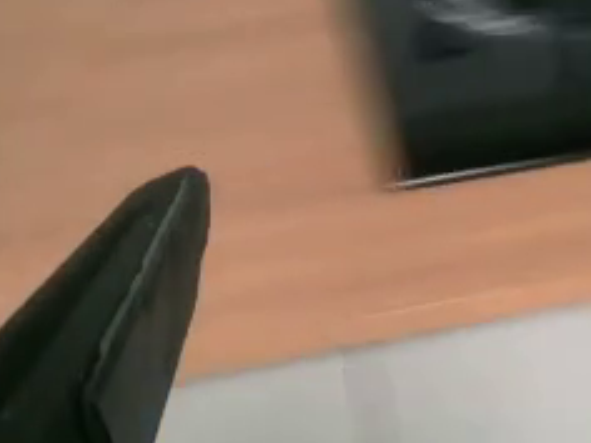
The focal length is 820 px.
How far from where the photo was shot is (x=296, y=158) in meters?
0.512

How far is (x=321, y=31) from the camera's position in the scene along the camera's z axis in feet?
2.047

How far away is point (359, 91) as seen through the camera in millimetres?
556

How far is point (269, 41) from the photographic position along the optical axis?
627 mm

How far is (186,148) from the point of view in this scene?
536 mm

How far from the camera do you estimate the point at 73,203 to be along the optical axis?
1.683 ft

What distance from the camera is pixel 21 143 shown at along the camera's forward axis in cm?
56.8

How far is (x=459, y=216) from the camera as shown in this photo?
1.490ft

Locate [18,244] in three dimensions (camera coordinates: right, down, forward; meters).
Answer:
(-0.149, 0.012, 0.492)

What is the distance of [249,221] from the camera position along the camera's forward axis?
1.559 feet
